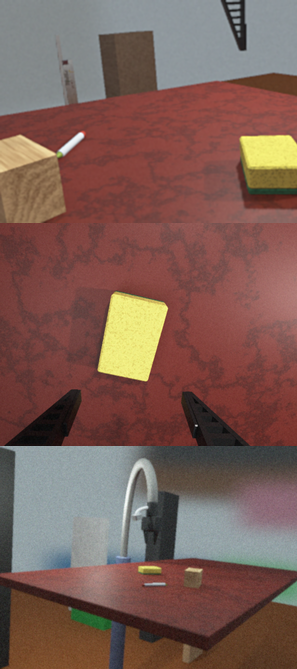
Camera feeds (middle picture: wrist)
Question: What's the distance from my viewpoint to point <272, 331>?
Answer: about 24.9 cm

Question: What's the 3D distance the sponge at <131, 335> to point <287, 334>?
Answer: about 18.4 cm

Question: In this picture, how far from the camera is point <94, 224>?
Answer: about 20.3 cm

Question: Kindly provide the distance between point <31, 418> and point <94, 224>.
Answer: about 25.7 cm

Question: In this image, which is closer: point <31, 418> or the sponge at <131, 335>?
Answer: the sponge at <131, 335>

